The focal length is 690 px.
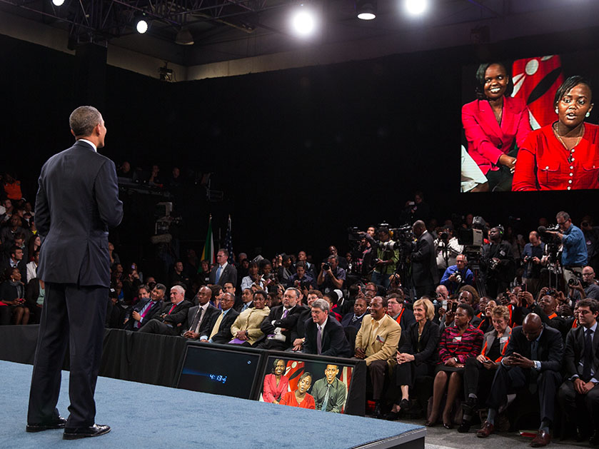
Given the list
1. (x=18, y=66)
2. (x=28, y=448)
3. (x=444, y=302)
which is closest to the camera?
(x=28, y=448)

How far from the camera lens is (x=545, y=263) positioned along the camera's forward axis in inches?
329

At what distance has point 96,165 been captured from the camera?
258cm

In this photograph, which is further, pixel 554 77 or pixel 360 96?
pixel 360 96

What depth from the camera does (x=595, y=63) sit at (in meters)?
10.6

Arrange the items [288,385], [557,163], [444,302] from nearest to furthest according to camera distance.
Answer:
[288,385] < [444,302] < [557,163]

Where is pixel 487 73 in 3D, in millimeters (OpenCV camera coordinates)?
(3248, -2596, 11707)

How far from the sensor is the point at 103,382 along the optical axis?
391 centimetres

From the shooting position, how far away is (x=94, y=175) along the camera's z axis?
8.44 feet

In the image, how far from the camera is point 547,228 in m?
8.78

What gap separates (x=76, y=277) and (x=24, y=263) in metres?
8.77

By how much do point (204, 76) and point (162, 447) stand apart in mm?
15210

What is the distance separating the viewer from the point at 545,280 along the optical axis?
28.3 ft

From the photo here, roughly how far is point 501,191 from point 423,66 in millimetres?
3025

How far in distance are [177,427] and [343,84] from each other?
12.0m

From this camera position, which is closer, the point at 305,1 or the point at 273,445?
the point at 273,445

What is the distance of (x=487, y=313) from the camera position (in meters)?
6.57

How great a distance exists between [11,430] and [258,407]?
114 centimetres

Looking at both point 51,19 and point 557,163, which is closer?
point 557,163

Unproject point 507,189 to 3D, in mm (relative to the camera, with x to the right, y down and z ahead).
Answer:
(3449, -578, 11263)

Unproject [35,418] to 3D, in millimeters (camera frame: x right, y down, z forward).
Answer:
(-987, 726, 2644)

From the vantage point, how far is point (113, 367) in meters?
7.25

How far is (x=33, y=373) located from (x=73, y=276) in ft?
1.34
